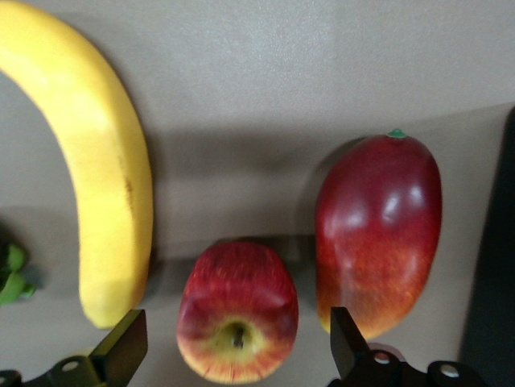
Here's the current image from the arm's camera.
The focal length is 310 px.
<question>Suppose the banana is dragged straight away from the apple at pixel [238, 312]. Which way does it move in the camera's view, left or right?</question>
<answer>Left</answer>
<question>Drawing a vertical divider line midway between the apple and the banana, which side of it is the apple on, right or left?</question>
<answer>Right</answer>
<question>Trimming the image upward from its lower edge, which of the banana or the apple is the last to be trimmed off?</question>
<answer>The banana</answer>
